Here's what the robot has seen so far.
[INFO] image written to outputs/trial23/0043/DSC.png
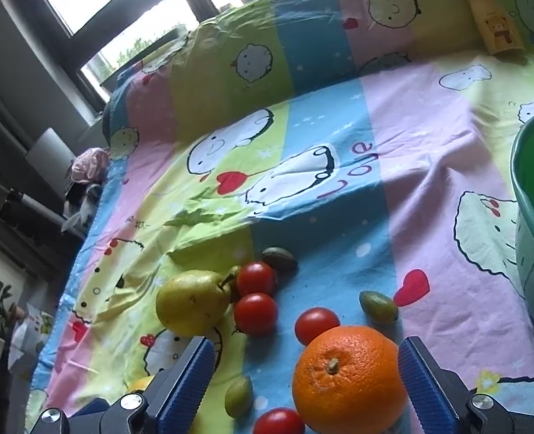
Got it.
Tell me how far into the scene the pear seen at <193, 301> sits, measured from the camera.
about 21.6 cm
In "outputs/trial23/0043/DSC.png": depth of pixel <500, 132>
about 23.1 cm
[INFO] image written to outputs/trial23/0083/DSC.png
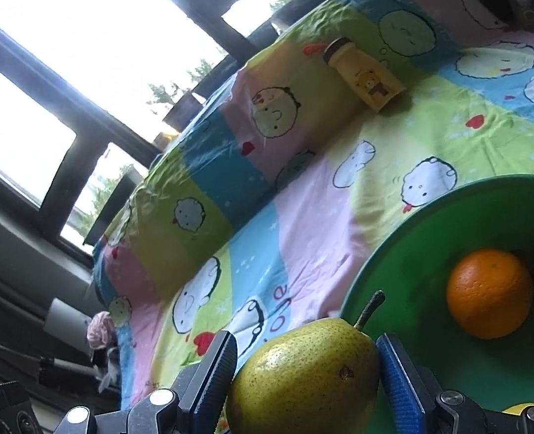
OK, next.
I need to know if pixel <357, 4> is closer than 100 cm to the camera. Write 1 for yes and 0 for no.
1
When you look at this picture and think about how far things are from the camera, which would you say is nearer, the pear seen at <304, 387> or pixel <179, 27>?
the pear seen at <304, 387>
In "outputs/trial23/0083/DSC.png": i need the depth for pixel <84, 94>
about 103.0 cm
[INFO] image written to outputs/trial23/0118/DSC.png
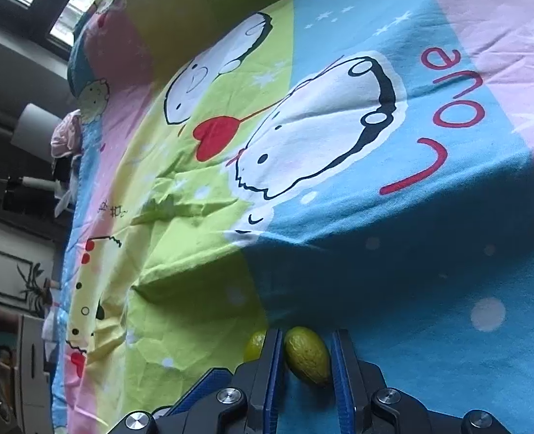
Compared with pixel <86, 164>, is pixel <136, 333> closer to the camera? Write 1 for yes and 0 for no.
1
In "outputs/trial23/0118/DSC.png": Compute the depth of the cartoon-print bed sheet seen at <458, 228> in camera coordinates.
about 8.7 cm
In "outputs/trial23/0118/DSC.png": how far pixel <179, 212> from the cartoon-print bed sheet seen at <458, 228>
about 17.6 cm
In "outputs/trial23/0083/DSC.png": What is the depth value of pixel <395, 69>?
about 47.0 cm
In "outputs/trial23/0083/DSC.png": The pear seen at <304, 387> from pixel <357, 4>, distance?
about 61.9 cm
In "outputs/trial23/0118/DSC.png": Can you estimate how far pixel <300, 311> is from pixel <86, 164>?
about 47.2 cm
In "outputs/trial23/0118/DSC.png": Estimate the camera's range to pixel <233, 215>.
about 15.1 cm
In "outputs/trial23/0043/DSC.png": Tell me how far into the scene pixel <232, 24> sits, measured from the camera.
about 51.2 cm
